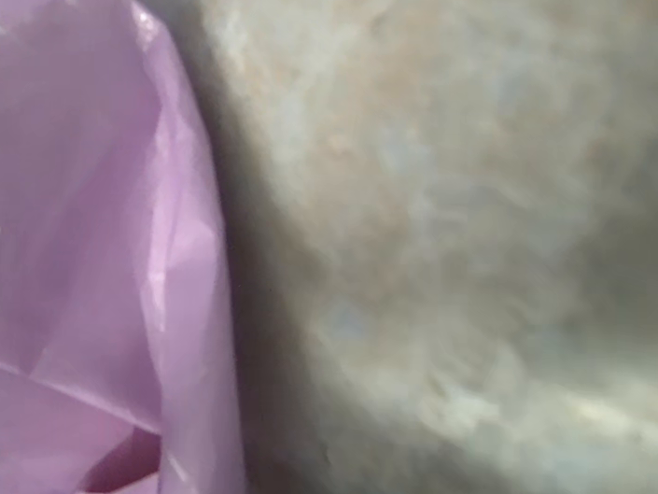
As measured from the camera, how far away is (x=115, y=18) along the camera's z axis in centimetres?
7.8

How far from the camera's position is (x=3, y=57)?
0.219ft

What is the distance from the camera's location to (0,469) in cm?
9.5

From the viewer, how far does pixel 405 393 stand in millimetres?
75

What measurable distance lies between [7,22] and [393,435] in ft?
0.21

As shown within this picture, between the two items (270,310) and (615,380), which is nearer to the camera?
(615,380)

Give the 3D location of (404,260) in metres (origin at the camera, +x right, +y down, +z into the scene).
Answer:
(0.007, 0.001, 0.069)

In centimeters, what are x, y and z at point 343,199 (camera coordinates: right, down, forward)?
(0.1, -0.5, 7.3)

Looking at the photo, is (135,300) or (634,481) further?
(135,300)

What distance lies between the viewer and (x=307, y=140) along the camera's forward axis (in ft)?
0.24

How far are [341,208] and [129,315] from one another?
0.121ft

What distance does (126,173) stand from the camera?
0.269ft

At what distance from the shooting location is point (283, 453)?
10.1cm

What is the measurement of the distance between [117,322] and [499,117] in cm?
5.9

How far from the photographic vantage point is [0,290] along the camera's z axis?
7.4 centimetres

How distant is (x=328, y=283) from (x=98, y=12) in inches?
1.73

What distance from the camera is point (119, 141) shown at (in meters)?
0.08

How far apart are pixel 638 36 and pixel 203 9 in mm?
53

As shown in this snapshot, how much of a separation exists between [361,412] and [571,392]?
2.9 cm

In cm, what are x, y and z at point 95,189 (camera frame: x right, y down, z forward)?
(-3.2, -0.7, 8.0)
